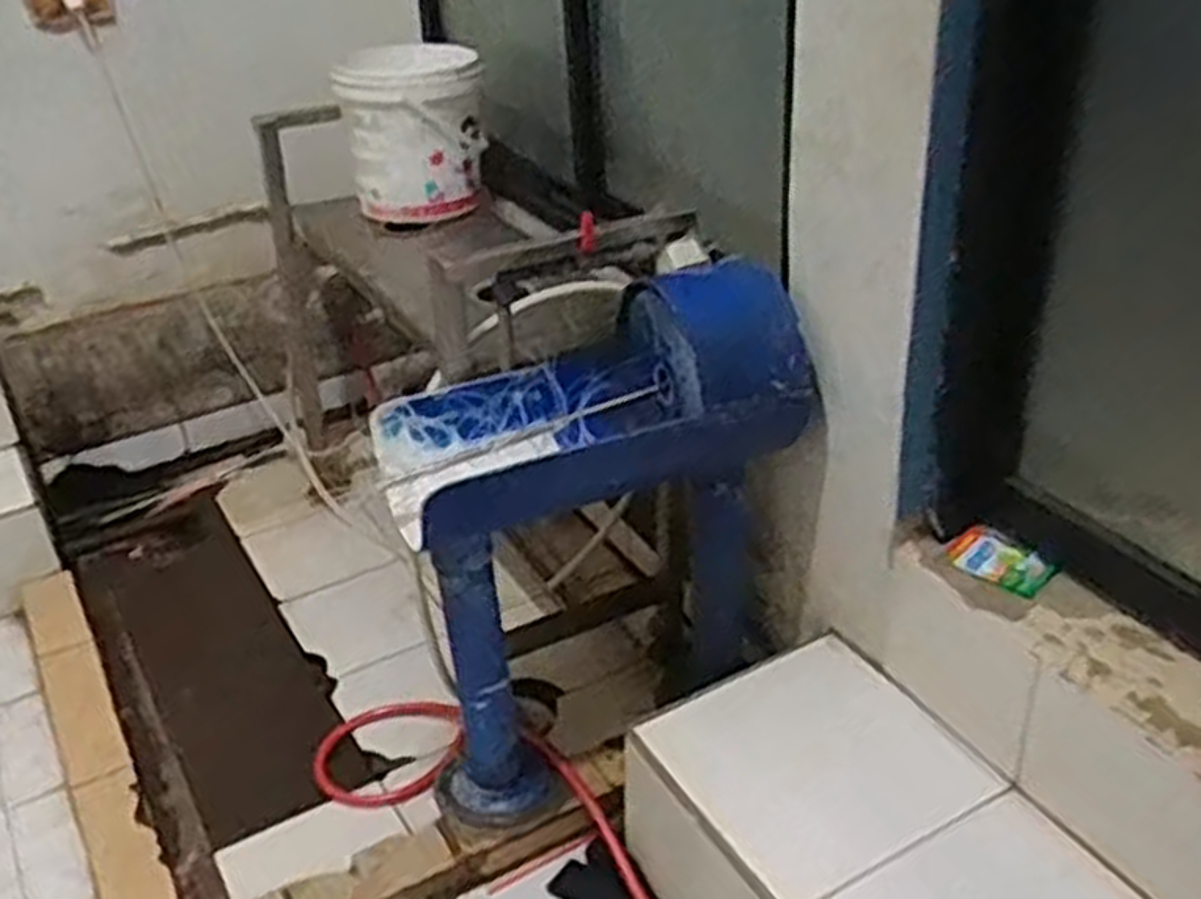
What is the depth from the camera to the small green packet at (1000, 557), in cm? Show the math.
Edge pixels: (954, 538), (1046, 584)
True size parallel to the image plane ≈ 15.4 cm
Size in the image = √((1046 - 954)² + (584 - 538)²) = 103 px
Focal length ≈ 1160 px
Depth = focal length × true size / size in the image = 1160 × 15.4 / 103 = 173.4 cm
